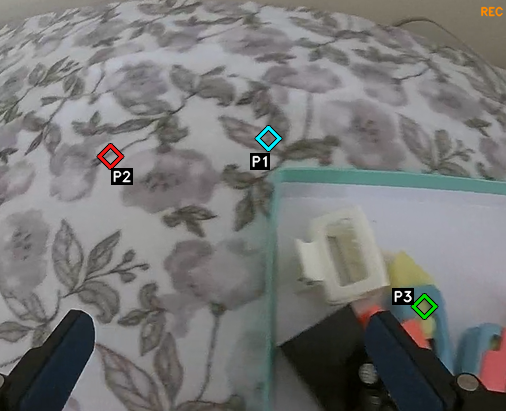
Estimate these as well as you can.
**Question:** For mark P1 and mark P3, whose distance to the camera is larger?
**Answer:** Mark P1 is more distant.

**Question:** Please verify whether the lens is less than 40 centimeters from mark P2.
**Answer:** yes

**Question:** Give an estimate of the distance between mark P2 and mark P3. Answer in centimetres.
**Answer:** approx 25.2 centimeters

